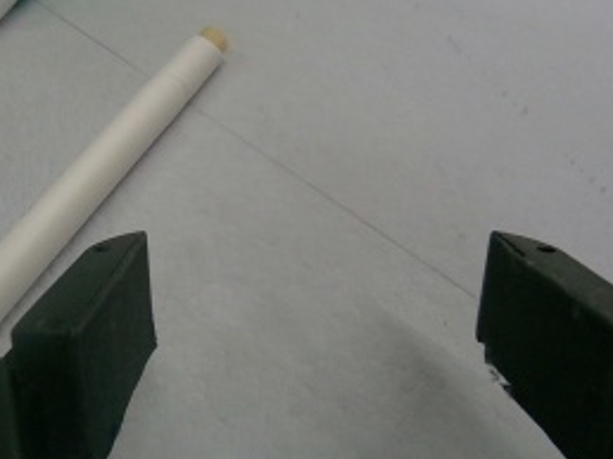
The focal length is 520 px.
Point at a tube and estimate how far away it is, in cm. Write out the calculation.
Position in the image: (65, 203)
Opposite edges: (13, 229), (49, 263)
Size in pixels = √((49 - 13)² + (263 - 229)²) = 50 px
Real size ≈ 1.2 cm
Depth = focal length × real size / size in pixels = 520 × 1.2 / 50 = 12.5 cm
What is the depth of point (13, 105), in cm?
16.7
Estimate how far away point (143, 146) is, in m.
0.149
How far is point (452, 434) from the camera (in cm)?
11.3
